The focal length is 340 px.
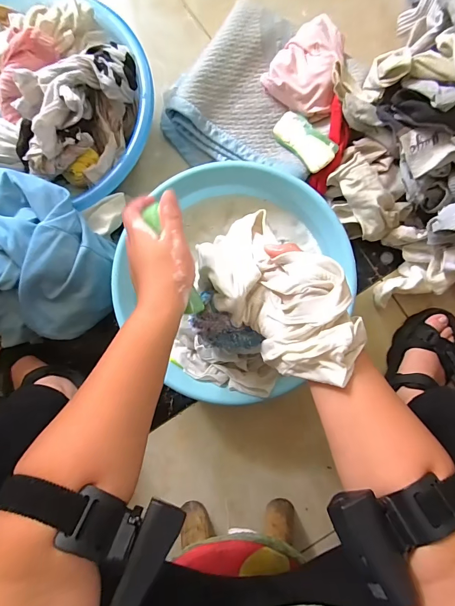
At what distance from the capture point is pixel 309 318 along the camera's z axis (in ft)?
1.00

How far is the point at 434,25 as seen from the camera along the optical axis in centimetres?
47.2

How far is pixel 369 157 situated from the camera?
0.55m

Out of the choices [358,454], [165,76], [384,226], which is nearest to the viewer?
[358,454]

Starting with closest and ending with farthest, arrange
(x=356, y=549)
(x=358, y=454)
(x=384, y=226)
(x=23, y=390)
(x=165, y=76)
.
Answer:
(x=356, y=549), (x=358, y=454), (x=23, y=390), (x=384, y=226), (x=165, y=76)

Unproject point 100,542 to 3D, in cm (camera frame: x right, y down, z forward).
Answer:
(-8.0, 15.1, 21.6)

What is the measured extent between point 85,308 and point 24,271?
0.10 m

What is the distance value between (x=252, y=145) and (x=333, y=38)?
0.21 meters

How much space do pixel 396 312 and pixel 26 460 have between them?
0.59 metres

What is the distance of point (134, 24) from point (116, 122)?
25.6 cm

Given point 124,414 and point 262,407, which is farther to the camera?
point 262,407

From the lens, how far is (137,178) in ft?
2.10

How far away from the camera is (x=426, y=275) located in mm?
569

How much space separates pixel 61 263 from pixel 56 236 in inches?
1.45

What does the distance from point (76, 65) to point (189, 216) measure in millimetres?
266

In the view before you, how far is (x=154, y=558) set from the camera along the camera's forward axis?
0.24 metres

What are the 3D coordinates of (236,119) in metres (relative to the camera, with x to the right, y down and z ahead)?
(0.017, -0.322, 0.603)

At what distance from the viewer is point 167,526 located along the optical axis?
0.811ft

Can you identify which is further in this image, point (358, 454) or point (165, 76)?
point (165, 76)

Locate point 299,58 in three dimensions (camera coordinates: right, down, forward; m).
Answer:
(0.117, -0.397, 0.558)

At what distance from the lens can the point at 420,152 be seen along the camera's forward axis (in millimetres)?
493

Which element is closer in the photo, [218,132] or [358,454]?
[358,454]

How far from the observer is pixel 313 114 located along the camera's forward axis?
574 millimetres
